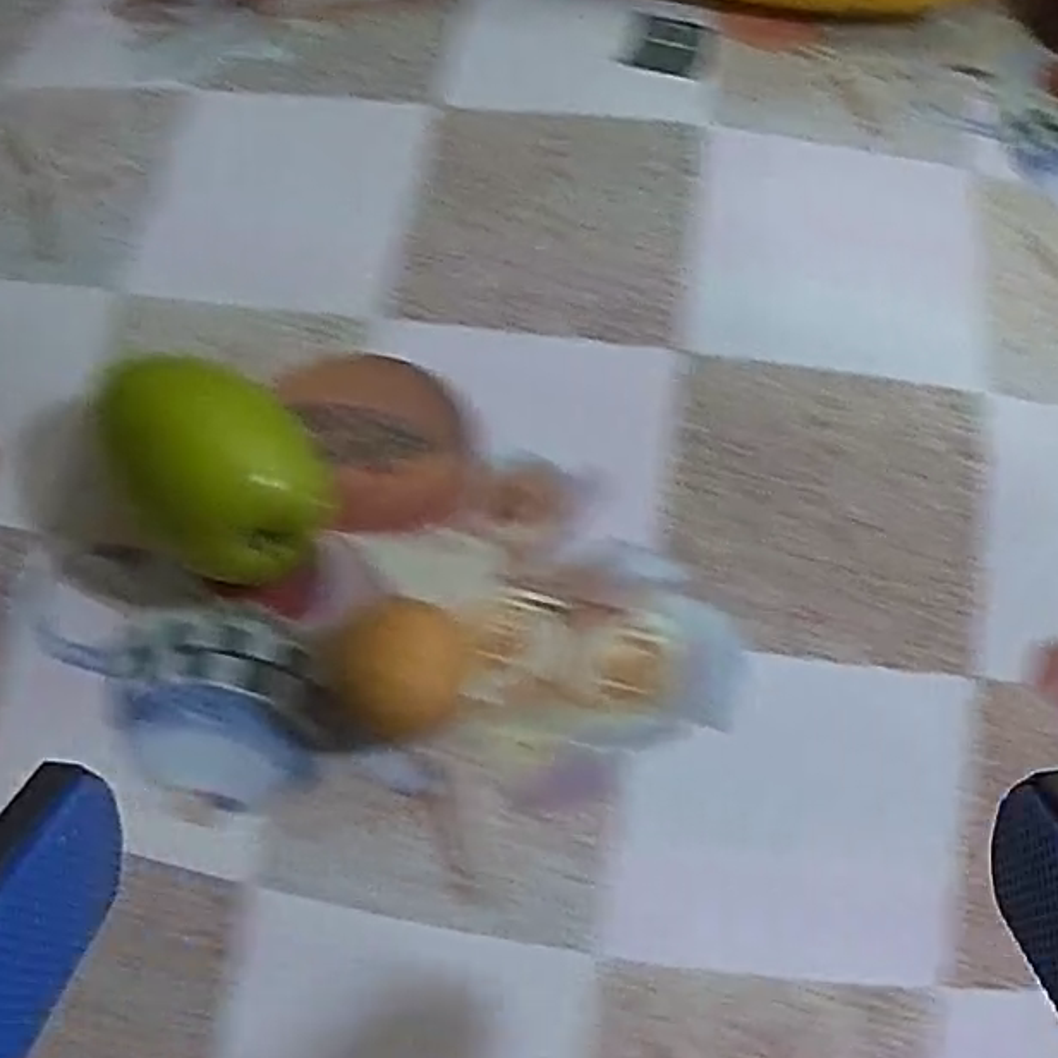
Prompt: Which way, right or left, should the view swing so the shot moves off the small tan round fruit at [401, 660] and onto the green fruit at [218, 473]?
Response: left

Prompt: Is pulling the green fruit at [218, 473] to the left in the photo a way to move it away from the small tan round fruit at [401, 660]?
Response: yes

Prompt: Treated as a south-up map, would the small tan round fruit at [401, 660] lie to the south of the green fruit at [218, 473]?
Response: no

